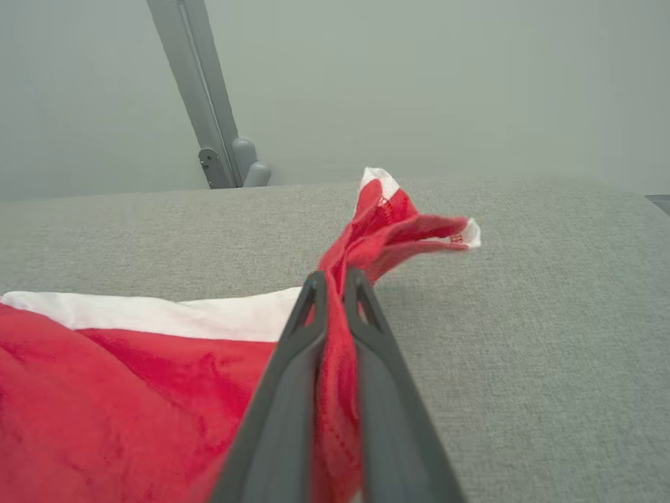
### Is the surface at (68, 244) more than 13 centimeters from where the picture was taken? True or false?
true

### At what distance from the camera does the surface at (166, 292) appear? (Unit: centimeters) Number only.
24.5

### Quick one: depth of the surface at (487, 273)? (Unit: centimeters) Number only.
25.8

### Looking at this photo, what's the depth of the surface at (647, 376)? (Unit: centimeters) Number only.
20.8

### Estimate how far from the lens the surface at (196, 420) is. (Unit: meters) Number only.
0.167

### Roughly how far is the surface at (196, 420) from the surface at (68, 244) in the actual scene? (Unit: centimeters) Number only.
21.4

